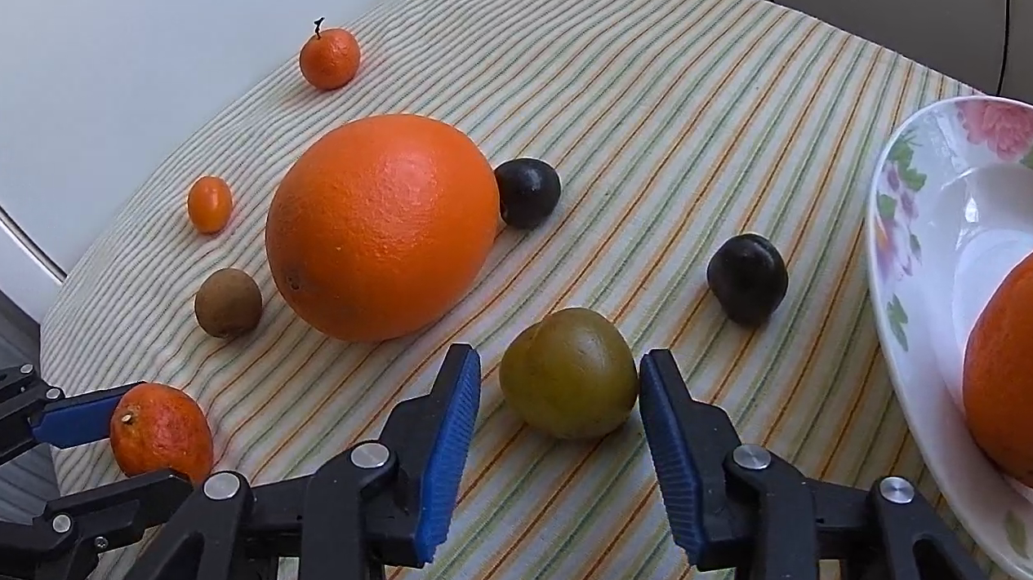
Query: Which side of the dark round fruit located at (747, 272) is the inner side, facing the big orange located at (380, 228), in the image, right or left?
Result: left
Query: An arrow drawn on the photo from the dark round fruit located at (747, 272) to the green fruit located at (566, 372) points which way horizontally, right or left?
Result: left
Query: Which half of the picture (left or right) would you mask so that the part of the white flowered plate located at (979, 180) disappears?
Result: right
